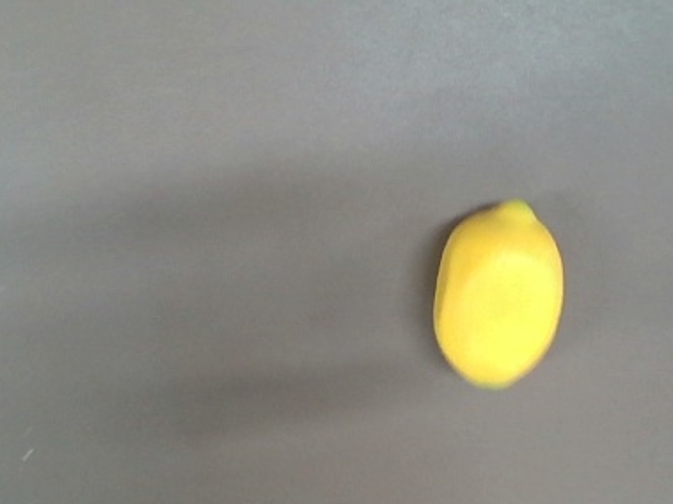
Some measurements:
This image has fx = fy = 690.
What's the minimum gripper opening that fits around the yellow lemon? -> Approximately 5.7 cm.
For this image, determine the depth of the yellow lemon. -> That's 31.1 cm.
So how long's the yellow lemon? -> Roughly 9.0 cm at its longest.
